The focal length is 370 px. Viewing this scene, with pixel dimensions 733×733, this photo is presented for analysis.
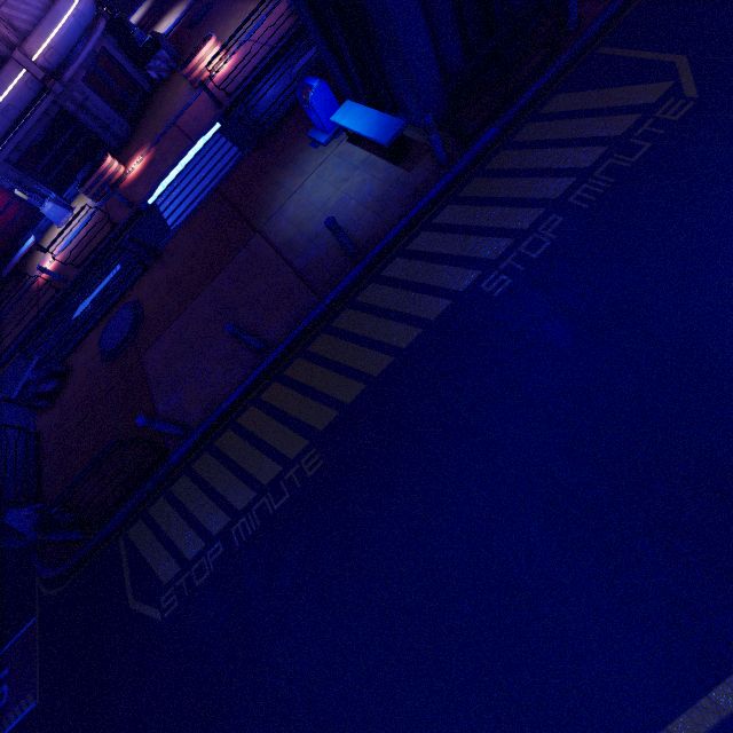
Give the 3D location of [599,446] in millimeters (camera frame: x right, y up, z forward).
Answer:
(3021, -1032, 4750)

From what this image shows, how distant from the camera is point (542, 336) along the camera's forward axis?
18.5ft

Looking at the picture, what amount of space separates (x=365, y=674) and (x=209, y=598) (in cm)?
329

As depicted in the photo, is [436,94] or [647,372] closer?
[647,372]

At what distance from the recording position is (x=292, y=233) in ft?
30.7

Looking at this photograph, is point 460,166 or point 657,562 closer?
point 657,562

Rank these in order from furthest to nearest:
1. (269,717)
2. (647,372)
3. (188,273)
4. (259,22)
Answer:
(259,22)
(188,273)
(269,717)
(647,372)

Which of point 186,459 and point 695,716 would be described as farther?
point 186,459

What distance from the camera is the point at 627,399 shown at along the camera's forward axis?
189 inches

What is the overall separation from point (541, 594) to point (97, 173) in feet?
74.5

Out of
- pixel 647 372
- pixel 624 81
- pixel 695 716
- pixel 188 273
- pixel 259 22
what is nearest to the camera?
pixel 695 716

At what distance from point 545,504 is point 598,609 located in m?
1.19

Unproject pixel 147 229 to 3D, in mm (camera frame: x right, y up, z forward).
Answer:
(-8589, 5359, 14352)

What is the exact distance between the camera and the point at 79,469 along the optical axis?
9.90 metres

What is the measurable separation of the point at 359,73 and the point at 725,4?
22.0 feet

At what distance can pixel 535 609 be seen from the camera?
443 cm

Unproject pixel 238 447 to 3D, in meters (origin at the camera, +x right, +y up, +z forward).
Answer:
(-2.69, -1.70, 7.72)

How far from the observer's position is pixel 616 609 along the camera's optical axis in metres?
4.10

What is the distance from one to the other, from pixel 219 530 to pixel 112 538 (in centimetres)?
341

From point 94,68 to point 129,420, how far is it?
20.0m

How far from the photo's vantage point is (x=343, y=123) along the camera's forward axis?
8.80m

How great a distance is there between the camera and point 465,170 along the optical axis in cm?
761

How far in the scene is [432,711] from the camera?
453 centimetres
